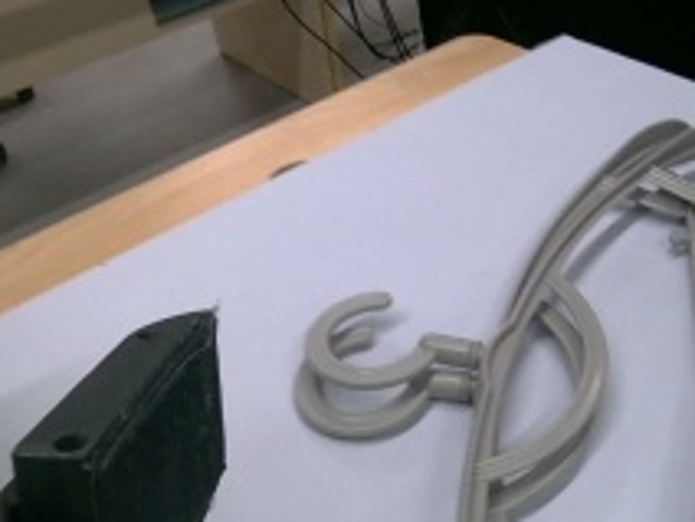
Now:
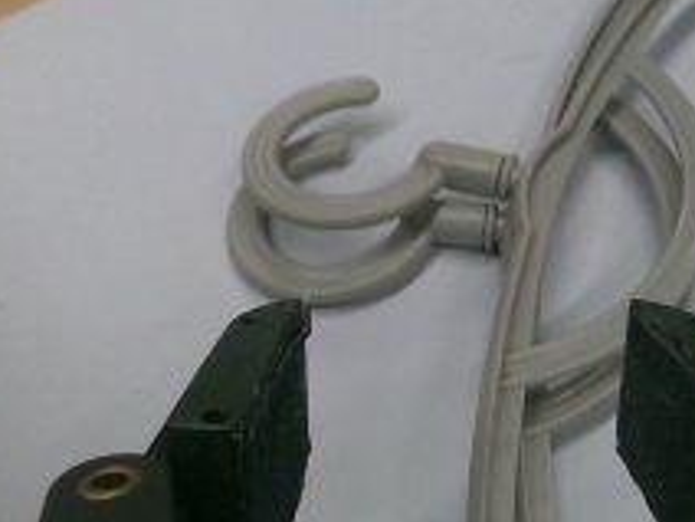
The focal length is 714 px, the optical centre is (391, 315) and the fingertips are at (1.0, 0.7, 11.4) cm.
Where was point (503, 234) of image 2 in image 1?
[474, 390]
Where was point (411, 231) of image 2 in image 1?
[415, 390]
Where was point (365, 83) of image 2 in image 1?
[383, 295]
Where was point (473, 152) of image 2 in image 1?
[454, 339]
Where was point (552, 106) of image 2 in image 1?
[505, 307]
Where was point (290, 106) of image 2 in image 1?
[335, 309]
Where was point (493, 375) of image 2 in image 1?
[468, 474]
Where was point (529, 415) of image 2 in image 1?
[491, 501]
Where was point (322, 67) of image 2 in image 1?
[355, 284]
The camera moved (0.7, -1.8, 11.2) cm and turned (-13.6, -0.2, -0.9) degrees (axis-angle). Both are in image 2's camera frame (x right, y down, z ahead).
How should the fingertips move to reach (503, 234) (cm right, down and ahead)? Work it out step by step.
In image 1: (474, 390)
Lens distortion: small, but there's too little parallax to triangulate reliably
Estimated depth ~ 20.0 cm
Right of the camera = (x - centre x) * depth / focal length = (503 - 391) * 20.0 / 714 = 3.1 cm
Down from the camera = (y - centre y) * depth / focal length = (234 - 315) * 20.0 / 714 = -2.3 cm
From the fingertips = (right, down, depth) - fingertips = (3.1, -2.3, 20.0) - (1.0, 0.7, 11.4) = (2.1, -3.0, 8.6) cm
Between the fingers? no
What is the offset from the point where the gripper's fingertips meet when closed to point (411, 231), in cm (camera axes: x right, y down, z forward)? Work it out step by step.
In image 1: (415, 390)
Lens distortion: small
Corrected for the turn = (415, 390) rotated by (13.6, 0.2, 0.9) degrees = (418, 220)
Shift in y = 220 - 231 = -11 px
Pixels from centre = 220 - 315 = -95 px
Depth = (focal length * move down - pixels from centre * move ahead) / shift = (714 * (-1.8) - (-95) * 11.2) / (-11) = (-1285.2 - (-1064)) / (-11) = -221.2 / (-11) = 20.1 cm
Right of the camera = (x - centre x) * depth / focal length = (411 - 391) * 20.1 / 714 = 0.6 cm
Down from the camera = (y - centre y) * depth / focal length = (231 - 315) * 20.1 / 714 = -2.4 cm
From the fingertips = (right, down, depth) - fingertips = (0.6, -2.4, 20.1) - (1.0, 0.7, 11.4) = (-0.4, -3.1, 8.7) cm
Between the fingers? no
